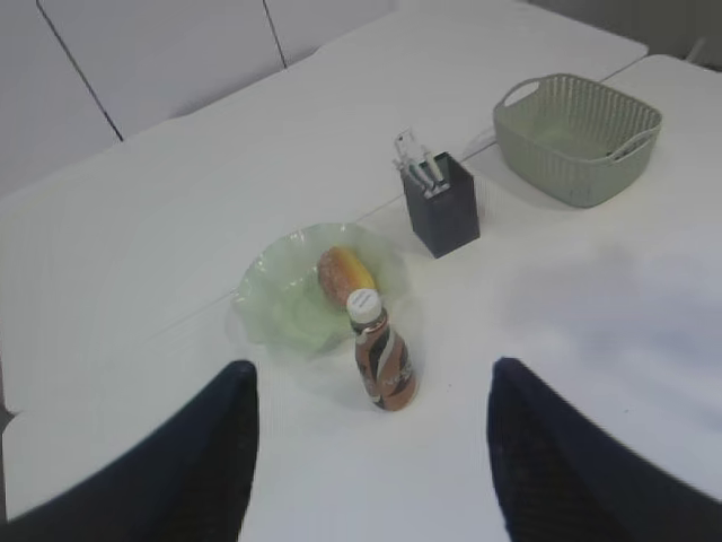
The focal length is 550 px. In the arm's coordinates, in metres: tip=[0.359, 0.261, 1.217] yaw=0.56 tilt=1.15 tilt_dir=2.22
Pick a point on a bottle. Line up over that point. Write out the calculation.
Bottle: pixel (381, 352)
Spot straight below the gripper: below the picture
Offset right in the picture ~ -0.056 m
Offset up in the picture ~ 0.255 m
Picture right, in the arm's axes = (cos(yaw), sin(yaw)) = (cos(0.56), sin(0.56)) = (0.847, 0.531)
Picture up, in the arm's axes = (-sin(yaw), cos(yaw)) = (-0.531, 0.847)
Move = offset right * picture right + offset up * picture up = -0.056 * (0.847, 0.531) + 0.255 * (-0.531, 0.847) = (-0.183, 0.186) m
New position = tip + move = (0.359, 0.261) + (-0.183, 0.186) = (0.176, 0.447) m
Distance to move = sqrt((-0.183)**2 + 0.186**2) = 0.261 m
Lined up before moving (within 0.02 m)? 0.261 >= 0.02, so no
